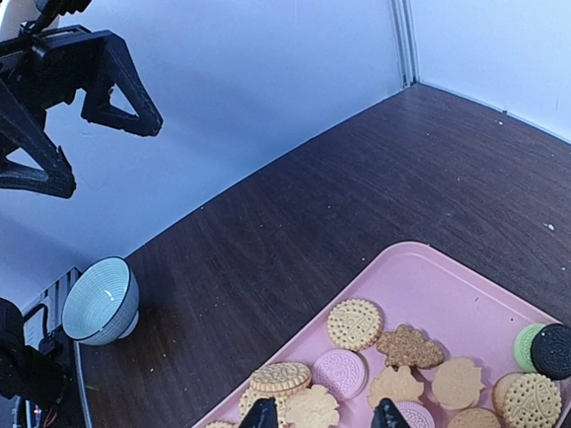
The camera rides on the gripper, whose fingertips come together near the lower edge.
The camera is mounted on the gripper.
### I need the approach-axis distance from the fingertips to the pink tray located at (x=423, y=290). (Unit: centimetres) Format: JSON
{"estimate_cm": 19}

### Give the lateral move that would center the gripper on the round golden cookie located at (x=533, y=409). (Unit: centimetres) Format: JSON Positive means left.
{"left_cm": -15}

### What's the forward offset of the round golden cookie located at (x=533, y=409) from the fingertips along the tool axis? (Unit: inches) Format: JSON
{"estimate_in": 2}

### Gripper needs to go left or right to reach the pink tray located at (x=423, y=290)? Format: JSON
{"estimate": "right"}

